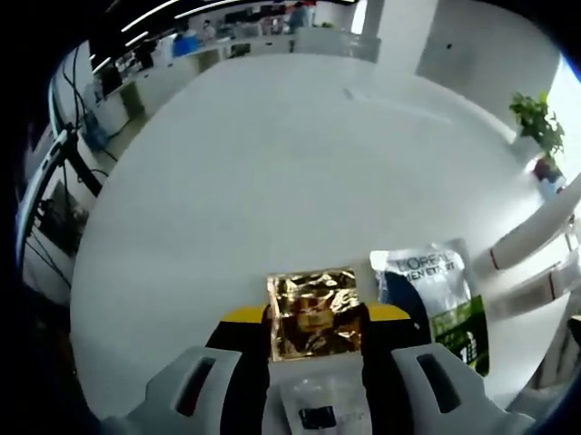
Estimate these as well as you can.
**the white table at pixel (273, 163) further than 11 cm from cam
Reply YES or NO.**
YES

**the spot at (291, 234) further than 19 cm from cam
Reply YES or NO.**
NO

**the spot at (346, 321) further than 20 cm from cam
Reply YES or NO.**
NO

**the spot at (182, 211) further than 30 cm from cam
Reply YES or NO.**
NO

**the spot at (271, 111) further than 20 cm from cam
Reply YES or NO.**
YES

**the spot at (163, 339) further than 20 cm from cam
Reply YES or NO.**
NO

